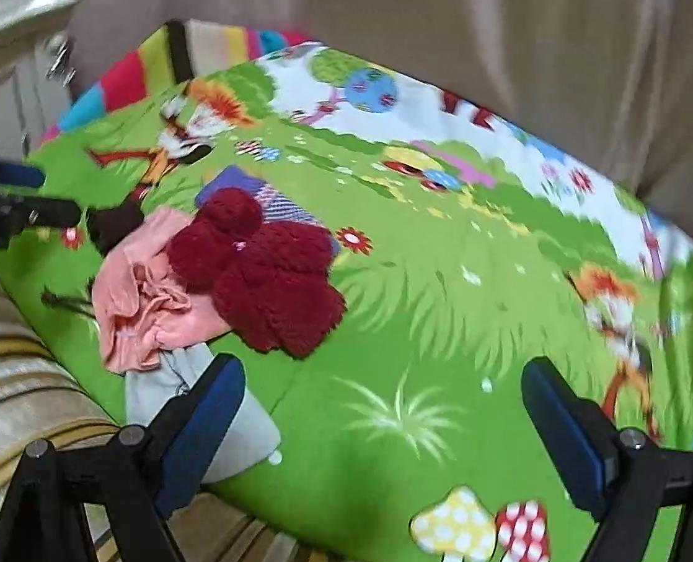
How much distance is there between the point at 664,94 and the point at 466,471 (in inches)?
22.49

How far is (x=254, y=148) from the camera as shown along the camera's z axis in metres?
0.459

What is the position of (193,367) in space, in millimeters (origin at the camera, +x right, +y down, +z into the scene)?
(-102, 58, 235)

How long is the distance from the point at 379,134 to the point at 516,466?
492 mm

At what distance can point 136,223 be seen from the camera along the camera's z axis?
309 mm

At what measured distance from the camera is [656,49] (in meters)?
0.325

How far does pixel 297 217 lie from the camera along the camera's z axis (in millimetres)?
332

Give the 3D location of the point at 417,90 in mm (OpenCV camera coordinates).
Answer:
(116, -321, 580)

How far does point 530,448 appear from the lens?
25.8 centimetres

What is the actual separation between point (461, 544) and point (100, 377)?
10.81 inches

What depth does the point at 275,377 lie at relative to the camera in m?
0.268

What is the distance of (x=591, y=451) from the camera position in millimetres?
67

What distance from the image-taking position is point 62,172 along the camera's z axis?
12.31 inches

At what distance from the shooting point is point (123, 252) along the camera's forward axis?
277mm

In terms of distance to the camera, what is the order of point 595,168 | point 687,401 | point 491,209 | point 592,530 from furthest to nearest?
point 595,168 → point 491,209 → point 687,401 → point 592,530

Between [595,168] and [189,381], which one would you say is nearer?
[189,381]

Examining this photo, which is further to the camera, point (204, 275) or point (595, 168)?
point (595, 168)

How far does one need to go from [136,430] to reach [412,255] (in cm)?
33.4

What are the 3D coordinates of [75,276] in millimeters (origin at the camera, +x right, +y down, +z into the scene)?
(-242, 1, 277)

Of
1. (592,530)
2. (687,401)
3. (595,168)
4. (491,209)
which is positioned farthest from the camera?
(595,168)

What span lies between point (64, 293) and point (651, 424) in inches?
22.54

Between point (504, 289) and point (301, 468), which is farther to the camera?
point (504, 289)
